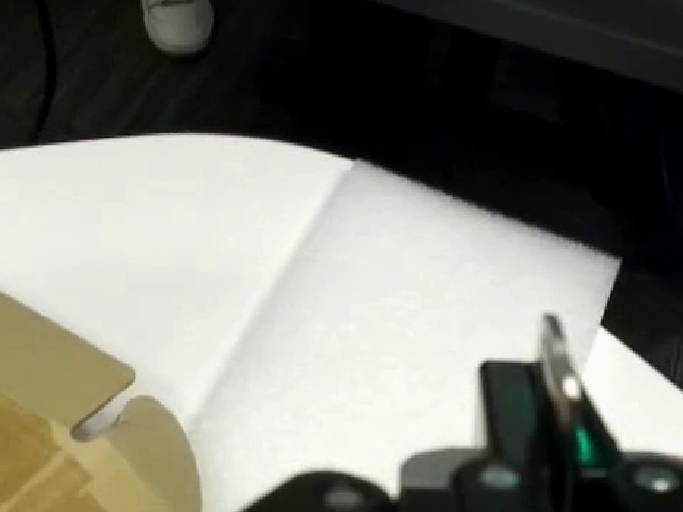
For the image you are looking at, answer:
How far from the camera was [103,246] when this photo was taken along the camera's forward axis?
410mm

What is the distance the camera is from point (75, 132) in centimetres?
154.8

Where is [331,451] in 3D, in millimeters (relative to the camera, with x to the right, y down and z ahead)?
(-3, 65, 351)

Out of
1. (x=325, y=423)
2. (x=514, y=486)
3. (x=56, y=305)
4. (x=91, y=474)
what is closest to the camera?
(x=514, y=486)

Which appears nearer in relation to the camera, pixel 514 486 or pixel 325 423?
pixel 514 486

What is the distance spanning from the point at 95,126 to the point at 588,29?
4.137 feet

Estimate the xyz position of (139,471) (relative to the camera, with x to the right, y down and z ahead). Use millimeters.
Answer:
(-54, 58, 282)

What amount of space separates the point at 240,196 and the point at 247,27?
1353 mm

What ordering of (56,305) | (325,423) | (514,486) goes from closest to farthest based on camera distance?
(514,486) → (325,423) → (56,305)

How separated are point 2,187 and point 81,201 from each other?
0.03 metres

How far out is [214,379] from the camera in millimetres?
369

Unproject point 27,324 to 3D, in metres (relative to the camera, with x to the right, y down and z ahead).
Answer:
(-0.097, 0.021, 0.328)

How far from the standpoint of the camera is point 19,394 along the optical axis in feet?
0.95

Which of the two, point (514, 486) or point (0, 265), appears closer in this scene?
point (514, 486)

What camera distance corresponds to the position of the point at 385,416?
14.26 inches

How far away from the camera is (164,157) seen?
1.464ft

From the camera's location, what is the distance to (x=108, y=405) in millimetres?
309

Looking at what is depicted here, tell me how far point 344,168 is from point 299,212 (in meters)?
0.03

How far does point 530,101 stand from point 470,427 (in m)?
1.58

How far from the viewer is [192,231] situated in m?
0.42

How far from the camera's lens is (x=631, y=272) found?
1510 millimetres

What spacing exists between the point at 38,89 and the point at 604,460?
1.58 m

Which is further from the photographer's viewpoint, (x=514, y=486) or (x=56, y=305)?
(x=56, y=305)
